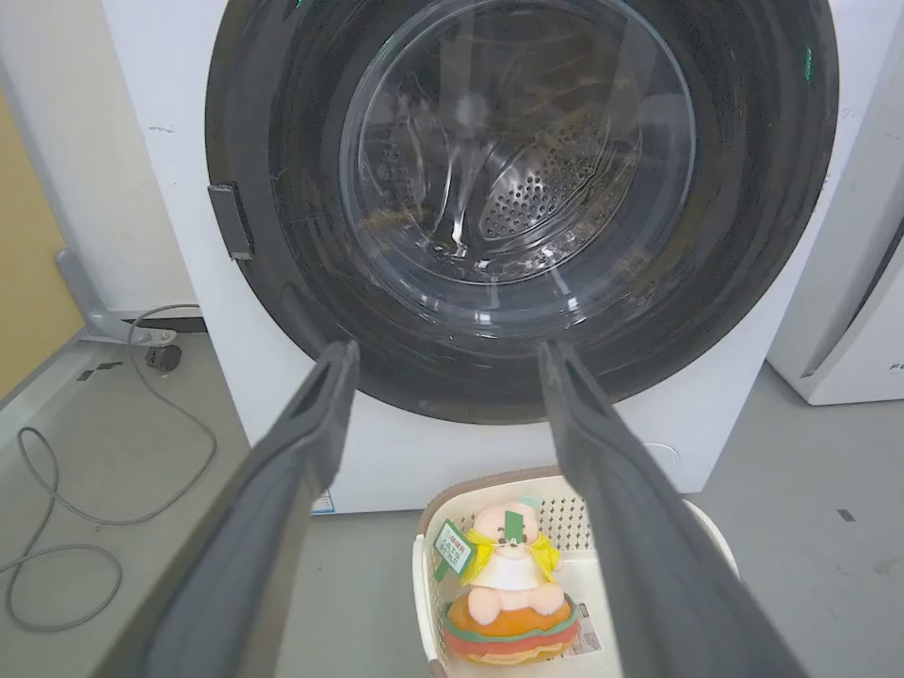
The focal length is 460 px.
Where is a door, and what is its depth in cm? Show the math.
Position in the image: (735, 188)
Edges: (236, 212), (809, 212)
Size in the image = 809 - 236 = 573 px
True size ~ 46.8 cm
Distance = focal length * true size / size in the image = 460 * 46.8 / 573 = 37.6 cm
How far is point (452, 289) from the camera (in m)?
0.48
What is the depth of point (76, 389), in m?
0.93
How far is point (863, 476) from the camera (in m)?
0.70
